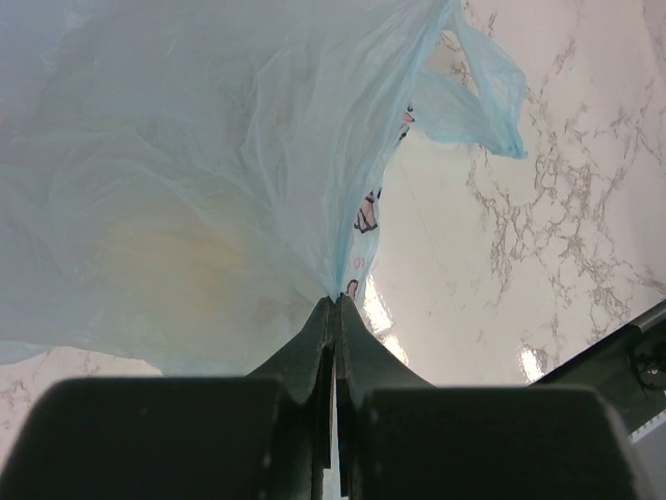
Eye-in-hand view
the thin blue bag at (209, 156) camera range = 12.3 in
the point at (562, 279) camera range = 16.6 in
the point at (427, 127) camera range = 14.2 in
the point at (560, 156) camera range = 16.0 in
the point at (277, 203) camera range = 12.7 in
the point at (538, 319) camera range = 16.5 in
